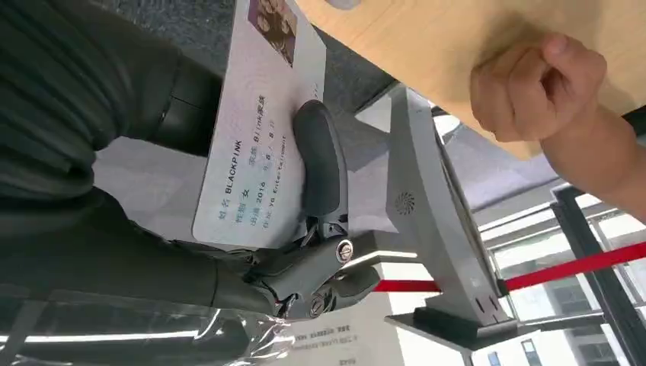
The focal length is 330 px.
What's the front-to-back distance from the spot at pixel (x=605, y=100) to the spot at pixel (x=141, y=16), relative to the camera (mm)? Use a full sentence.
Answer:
The spot at pixel (x=141, y=16) sits deeper in the scene than the spot at pixel (x=605, y=100), by 582 mm.
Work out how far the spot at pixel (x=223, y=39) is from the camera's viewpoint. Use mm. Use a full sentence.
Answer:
The spot at pixel (x=223, y=39) has a depth from the camera of 1130 mm.
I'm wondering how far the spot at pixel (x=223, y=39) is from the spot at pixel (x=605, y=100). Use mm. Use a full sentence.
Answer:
Between the spot at pixel (x=605, y=100) and the spot at pixel (x=223, y=39), the distance is 1080 mm.
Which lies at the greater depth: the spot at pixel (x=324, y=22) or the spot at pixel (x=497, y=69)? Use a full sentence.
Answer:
Of the spot at pixel (x=324, y=22) and the spot at pixel (x=497, y=69), the more distant from the viewpoint is the spot at pixel (x=497, y=69).
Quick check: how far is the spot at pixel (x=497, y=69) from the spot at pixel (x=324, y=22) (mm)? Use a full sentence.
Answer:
The estimated distance from the spot at pixel (x=324, y=22) to the spot at pixel (x=497, y=69) is 169 mm.
